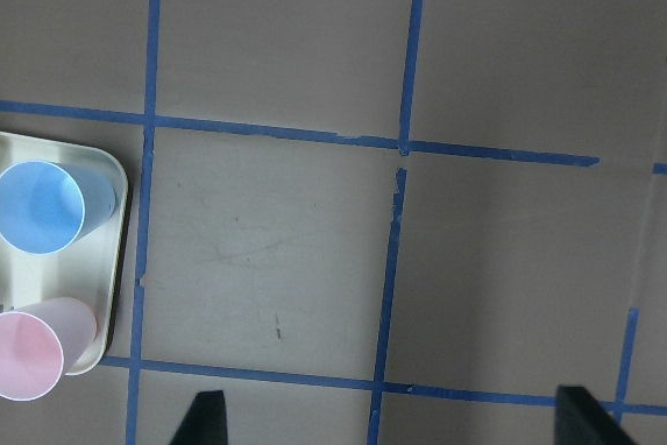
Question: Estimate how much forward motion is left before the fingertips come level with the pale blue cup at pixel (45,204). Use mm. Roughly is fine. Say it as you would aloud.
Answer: three hundred thirty millimetres

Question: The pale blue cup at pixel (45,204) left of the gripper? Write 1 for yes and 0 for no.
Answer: 1

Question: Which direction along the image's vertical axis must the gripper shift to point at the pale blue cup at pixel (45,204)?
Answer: up

